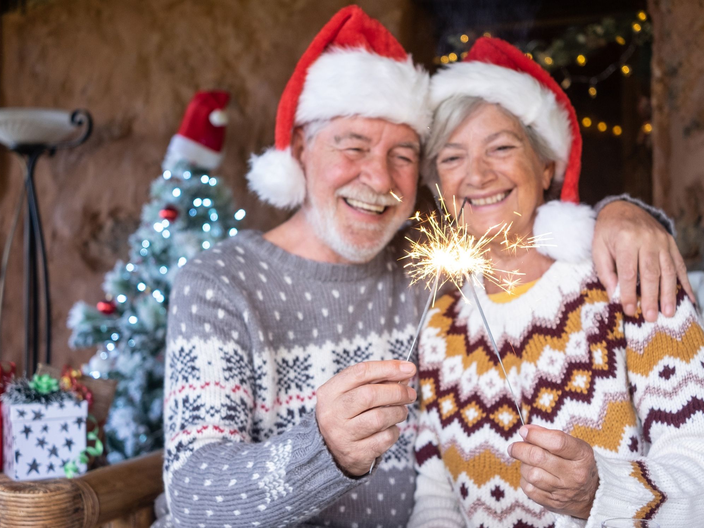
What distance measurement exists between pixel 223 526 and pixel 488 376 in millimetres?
676

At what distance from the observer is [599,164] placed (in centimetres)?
444

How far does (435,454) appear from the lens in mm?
1597

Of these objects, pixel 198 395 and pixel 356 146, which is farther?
pixel 356 146

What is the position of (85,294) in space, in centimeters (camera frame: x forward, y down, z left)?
(343, 16, 142)

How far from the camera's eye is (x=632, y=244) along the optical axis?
51.5 inches

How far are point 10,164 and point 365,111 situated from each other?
8.84 ft

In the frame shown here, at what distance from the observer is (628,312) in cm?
131

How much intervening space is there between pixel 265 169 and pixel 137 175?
186 centimetres

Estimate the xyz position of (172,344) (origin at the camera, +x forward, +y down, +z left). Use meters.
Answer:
(1.46, 0.18, 0.41)

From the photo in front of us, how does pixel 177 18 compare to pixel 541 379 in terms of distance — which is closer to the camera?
pixel 541 379

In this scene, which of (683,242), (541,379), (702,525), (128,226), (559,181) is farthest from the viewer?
(128,226)

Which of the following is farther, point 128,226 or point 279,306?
point 128,226

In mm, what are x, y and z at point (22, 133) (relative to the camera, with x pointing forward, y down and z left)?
(2773, -560, 1418)

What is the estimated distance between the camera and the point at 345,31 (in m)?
1.77

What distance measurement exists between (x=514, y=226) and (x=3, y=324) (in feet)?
10.0

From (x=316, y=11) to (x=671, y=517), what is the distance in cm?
277

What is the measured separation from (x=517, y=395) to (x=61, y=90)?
310cm

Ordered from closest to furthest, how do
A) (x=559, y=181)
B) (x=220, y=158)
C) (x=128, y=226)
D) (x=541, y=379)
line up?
(x=541, y=379) → (x=559, y=181) → (x=220, y=158) → (x=128, y=226)

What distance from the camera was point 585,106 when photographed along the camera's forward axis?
4.52 m

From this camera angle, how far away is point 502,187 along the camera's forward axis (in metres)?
1.49

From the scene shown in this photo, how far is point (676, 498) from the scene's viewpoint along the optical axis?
108 cm

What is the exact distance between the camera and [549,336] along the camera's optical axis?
1426 millimetres
